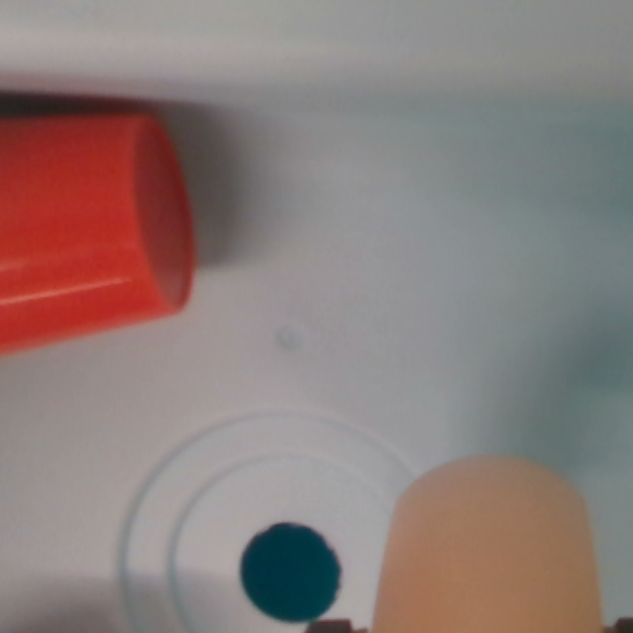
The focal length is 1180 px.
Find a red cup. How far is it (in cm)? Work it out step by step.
Location: (10, 235)
Edges: (17, 118), (27, 347)
Apparent span = √((27 − 17)² + (347 − 118)²) = 229 px
Actual span ≈ 3.3 cm
Distance from the camera = focal length × actual span / apparent span = 1180 × 3.3 / 229 = 17.0 cm
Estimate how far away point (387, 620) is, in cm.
14.7
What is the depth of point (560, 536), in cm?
15.9
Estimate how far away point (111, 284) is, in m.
0.170
